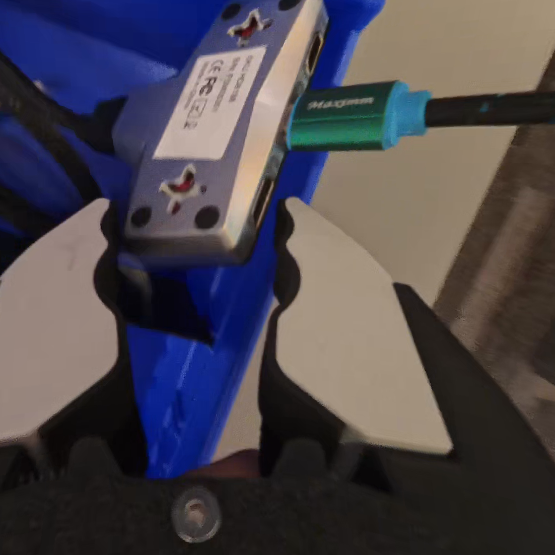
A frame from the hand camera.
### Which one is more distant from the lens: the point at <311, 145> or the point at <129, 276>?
the point at <129, 276>

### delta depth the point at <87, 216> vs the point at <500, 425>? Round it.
~1 inch

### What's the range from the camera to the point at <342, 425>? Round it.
~3 inches

